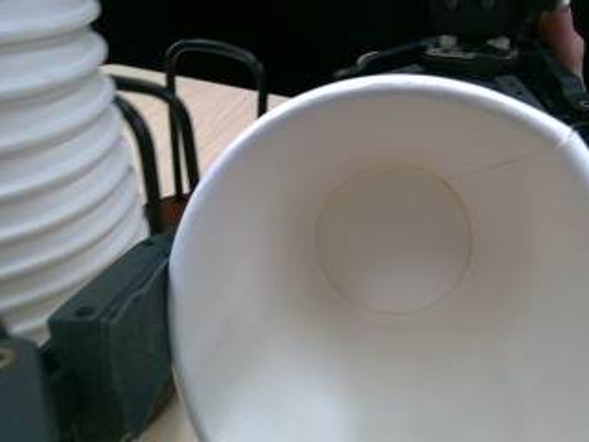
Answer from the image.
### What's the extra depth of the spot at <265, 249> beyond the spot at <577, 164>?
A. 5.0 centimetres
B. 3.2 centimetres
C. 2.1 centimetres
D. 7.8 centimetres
B. 3.2 centimetres

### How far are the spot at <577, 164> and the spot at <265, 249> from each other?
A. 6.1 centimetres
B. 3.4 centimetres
A. 6.1 centimetres

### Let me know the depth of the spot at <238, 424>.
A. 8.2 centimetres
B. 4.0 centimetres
A. 8.2 centimetres

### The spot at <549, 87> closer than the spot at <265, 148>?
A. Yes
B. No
B. No

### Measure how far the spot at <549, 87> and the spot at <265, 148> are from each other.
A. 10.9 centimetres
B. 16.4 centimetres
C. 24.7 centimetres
B. 16.4 centimetres

